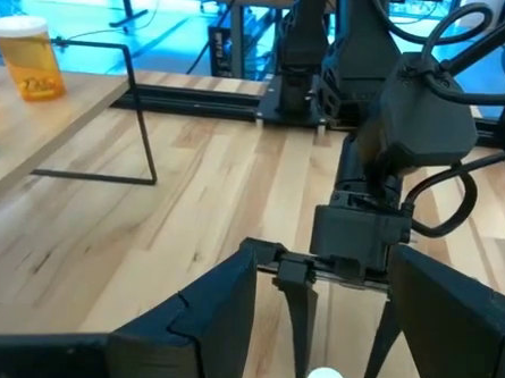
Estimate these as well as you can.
Input: How far would the fingers have to move in a straight line to touch the white cap at 24,25 in metres? No need to be exact.
Output: 0.36
